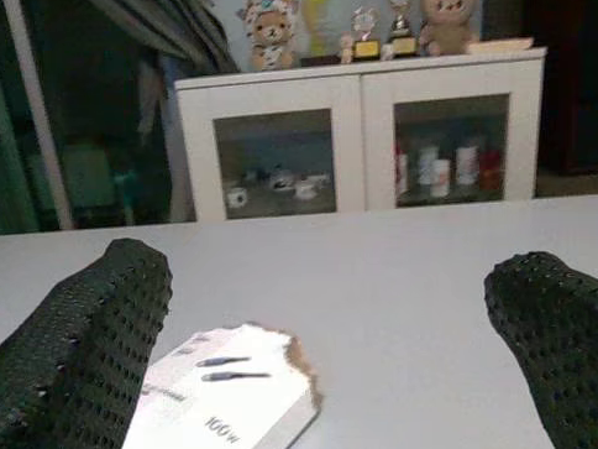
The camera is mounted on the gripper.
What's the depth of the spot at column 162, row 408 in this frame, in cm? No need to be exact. 27cm
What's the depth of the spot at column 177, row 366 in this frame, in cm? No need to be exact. 31cm
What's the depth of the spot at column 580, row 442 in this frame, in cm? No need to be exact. 8cm
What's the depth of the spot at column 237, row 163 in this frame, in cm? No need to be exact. 104cm
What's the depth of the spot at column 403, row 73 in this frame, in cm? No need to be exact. 97cm
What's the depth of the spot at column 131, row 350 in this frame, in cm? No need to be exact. 8cm
